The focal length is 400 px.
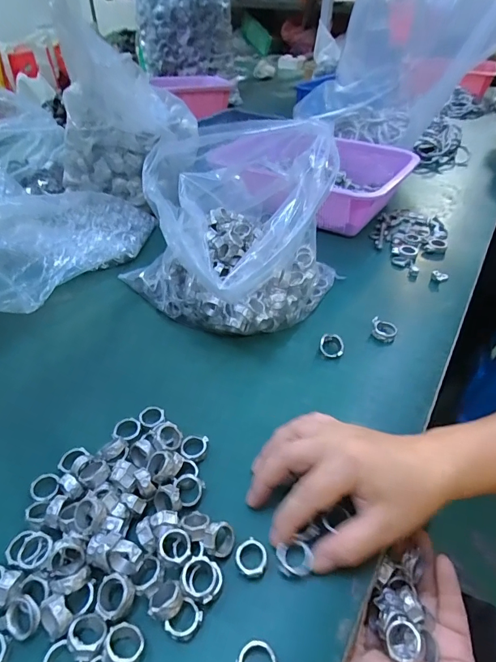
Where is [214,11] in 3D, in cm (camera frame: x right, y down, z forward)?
(-10.2, -96.2, 120.2)

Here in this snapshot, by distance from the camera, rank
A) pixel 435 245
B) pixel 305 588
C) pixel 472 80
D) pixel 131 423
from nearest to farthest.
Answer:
pixel 305 588 → pixel 131 423 → pixel 435 245 → pixel 472 80

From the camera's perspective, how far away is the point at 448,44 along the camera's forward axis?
1.016 m

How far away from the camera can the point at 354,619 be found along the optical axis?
0.245 m

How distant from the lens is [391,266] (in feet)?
1.776

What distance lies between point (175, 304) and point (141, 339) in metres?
0.054

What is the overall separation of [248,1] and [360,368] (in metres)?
2.440

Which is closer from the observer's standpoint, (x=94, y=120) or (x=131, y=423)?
(x=131, y=423)

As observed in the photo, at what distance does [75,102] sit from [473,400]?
1149 mm

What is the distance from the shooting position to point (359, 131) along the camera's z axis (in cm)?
71.8

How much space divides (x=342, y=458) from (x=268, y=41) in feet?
9.295

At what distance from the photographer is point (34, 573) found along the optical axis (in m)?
0.250

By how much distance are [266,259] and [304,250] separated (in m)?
0.115

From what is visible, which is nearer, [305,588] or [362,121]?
[305,588]

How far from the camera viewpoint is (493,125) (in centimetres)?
94.6

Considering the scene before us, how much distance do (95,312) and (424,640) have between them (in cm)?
43.2

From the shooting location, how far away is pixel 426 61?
1123 millimetres

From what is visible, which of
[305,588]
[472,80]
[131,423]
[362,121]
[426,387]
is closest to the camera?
[305,588]

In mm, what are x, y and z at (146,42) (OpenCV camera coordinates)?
(-279, -791, 1095)

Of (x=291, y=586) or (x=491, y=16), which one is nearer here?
(x=291, y=586)

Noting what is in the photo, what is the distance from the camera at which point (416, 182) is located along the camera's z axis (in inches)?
29.42

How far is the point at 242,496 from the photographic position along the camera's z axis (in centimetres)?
31.9

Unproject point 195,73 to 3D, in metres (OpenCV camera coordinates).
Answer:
(-0.147, -0.721, 1.116)
